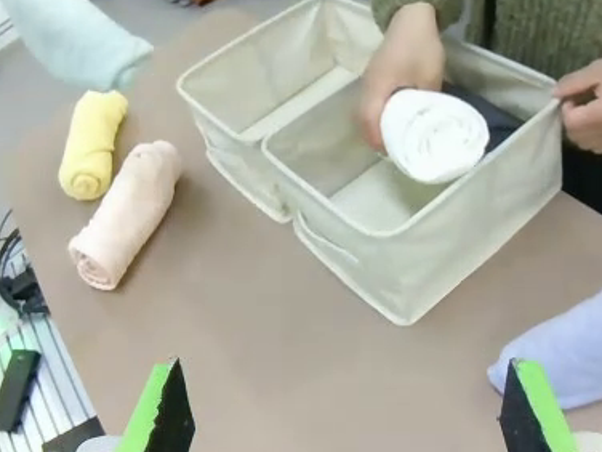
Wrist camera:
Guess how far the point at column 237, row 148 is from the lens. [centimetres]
It's about 69.1 centimetres away.

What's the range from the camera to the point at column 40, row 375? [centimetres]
Looks like 89.2 centimetres.

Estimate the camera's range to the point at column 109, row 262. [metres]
0.718 metres or so.

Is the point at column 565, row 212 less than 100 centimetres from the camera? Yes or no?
Yes.

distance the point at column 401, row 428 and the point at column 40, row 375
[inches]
I'd say 25.3 inches.

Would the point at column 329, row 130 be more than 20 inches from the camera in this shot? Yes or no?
Yes.

